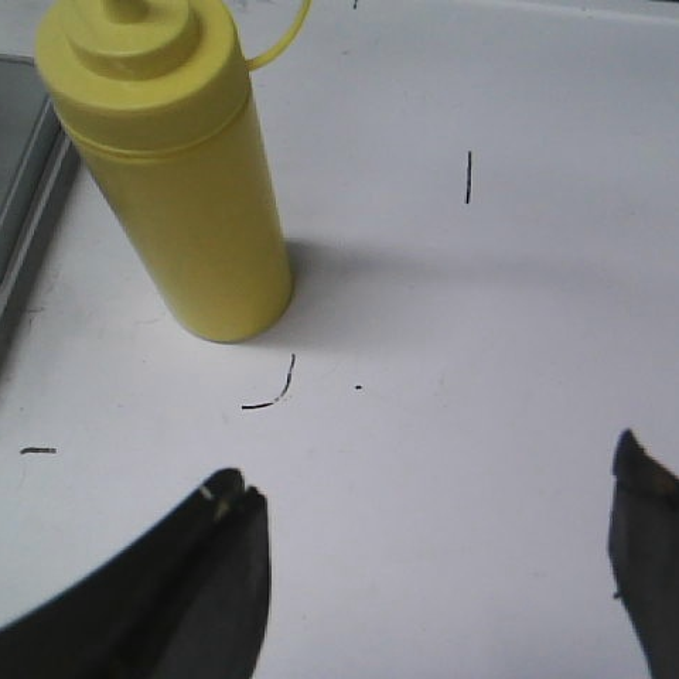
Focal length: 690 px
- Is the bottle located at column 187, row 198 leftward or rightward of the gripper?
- Left, no doubt.
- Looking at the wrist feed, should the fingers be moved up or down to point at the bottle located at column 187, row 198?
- The answer is up.
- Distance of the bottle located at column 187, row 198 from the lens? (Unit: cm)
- Maybe 24.6cm.
